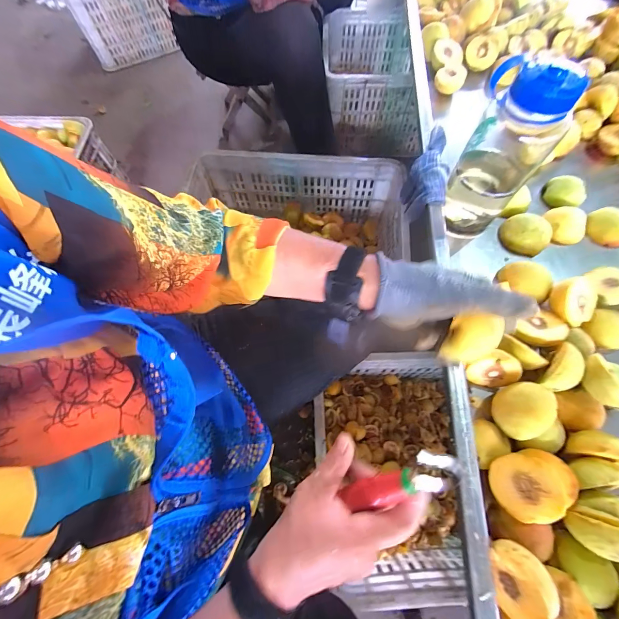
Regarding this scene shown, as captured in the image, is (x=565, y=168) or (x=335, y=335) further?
(x=565, y=168)

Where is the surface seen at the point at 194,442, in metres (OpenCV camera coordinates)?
(-0.100, 0.116, 0.253)

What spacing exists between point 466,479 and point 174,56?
189.0cm

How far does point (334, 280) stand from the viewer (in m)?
0.28

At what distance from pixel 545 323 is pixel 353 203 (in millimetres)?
590

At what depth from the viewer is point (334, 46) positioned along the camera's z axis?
3.319 ft

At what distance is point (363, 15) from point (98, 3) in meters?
1.04

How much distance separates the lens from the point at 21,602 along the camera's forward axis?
135 mm

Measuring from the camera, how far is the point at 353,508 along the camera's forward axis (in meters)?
0.22

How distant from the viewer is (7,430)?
0.435 feet

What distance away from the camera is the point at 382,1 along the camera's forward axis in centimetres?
98.5

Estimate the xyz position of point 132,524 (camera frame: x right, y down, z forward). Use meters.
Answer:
(-0.102, 0.124, 0.167)

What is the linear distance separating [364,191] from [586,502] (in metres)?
0.72

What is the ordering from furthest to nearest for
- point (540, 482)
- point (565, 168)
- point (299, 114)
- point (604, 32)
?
point (299, 114)
point (604, 32)
point (565, 168)
point (540, 482)

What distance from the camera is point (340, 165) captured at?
72.3 centimetres

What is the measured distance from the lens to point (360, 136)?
1.00 m

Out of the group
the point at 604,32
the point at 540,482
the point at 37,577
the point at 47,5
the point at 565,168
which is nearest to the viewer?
the point at 37,577

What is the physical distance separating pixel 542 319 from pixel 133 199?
1.534 ft

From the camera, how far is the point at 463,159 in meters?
0.42

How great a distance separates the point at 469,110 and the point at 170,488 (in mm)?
734

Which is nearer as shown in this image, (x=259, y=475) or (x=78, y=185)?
(x=78, y=185)

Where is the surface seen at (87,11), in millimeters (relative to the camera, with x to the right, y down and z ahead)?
(-872, -1170, 1140)

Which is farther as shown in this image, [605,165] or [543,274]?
[605,165]
